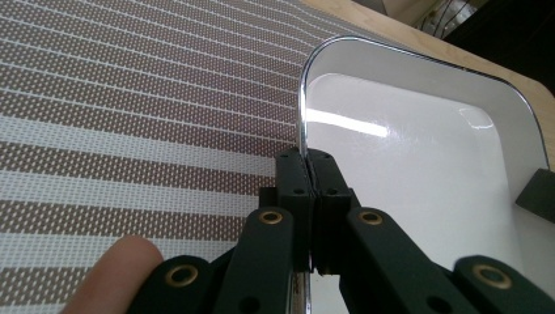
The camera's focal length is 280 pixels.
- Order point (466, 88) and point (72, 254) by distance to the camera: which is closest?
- point (72, 254)
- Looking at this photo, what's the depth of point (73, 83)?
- about 5.1 inches
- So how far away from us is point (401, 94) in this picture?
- about 7.3 inches
